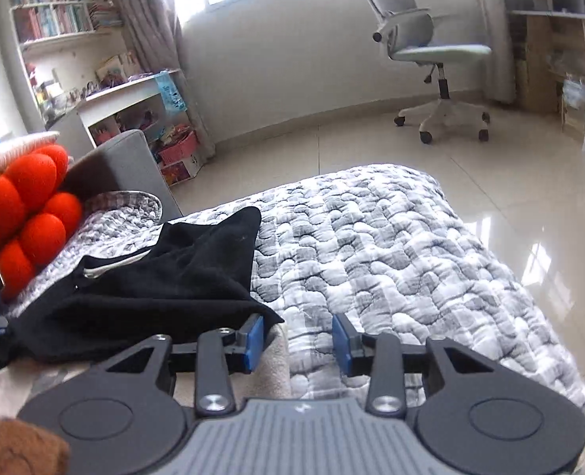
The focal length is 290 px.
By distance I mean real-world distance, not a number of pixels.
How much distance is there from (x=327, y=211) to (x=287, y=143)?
1.711 m

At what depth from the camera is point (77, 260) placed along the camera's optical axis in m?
0.387

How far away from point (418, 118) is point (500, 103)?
2.725 ft

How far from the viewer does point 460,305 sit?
0.153 metres

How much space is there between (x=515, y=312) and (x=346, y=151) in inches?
57.07

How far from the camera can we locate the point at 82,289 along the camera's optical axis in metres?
0.276

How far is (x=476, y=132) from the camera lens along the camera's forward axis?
1.295 meters

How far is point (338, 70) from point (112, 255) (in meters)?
1.932

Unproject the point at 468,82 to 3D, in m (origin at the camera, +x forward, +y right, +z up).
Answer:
(1.668, 1.282, 1.159)

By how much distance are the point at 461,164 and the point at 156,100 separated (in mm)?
1860

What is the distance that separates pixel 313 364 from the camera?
15.3 centimetres

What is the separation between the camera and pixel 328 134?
1811 mm

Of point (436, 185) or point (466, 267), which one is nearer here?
point (466, 267)

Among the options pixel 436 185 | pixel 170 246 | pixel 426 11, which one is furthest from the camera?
pixel 426 11

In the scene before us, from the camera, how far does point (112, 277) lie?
0.842 feet

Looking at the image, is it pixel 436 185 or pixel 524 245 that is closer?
pixel 436 185

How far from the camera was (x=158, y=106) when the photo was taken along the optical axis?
1722 millimetres

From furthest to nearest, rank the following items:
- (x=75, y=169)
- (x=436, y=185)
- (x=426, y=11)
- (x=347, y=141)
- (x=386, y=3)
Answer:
(x=347, y=141) > (x=386, y=3) > (x=426, y=11) > (x=75, y=169) > (x=436, y=185)

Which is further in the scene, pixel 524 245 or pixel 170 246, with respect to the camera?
pixel 524 245

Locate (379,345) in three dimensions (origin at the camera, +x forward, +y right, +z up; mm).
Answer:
(86, 27, -34)

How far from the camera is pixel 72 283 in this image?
30.7cm

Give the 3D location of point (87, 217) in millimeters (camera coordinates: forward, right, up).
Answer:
(613, -519, 55)

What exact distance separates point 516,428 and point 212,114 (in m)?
2.288
